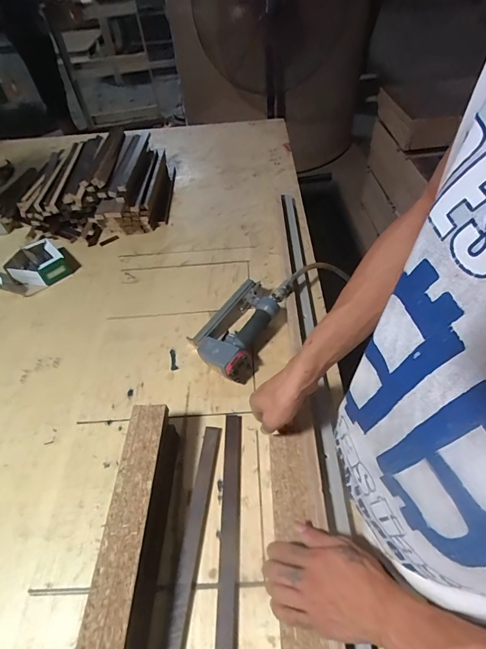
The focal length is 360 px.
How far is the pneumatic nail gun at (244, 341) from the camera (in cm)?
69.7
